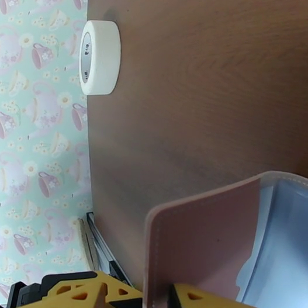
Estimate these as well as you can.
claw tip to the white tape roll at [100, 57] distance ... 277 mm.
